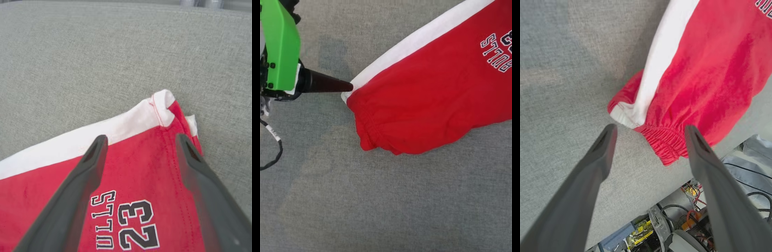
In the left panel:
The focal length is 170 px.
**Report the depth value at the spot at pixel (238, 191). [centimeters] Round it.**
12 centimeters

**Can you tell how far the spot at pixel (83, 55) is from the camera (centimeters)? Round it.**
21 centimeters

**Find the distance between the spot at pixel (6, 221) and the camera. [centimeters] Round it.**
19 centimeters

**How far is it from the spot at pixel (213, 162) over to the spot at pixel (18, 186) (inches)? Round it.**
8 inches

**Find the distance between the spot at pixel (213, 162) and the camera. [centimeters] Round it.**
13 centimeters

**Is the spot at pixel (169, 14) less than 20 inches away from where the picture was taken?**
yes

